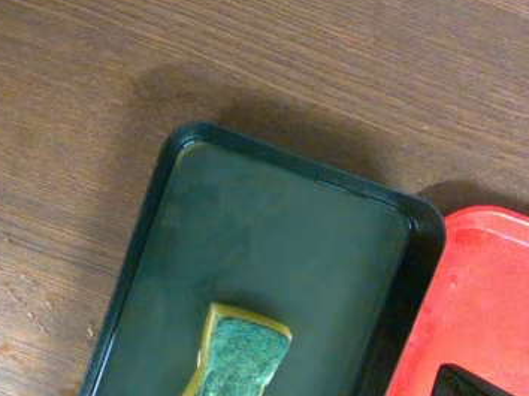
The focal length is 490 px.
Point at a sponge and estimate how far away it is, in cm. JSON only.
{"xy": [230, 381], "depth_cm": 32.4}
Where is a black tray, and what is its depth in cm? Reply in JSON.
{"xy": [163, 223], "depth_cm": 34.2}
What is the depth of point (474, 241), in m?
0.343
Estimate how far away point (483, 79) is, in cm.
34.3
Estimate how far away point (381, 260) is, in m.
0.342
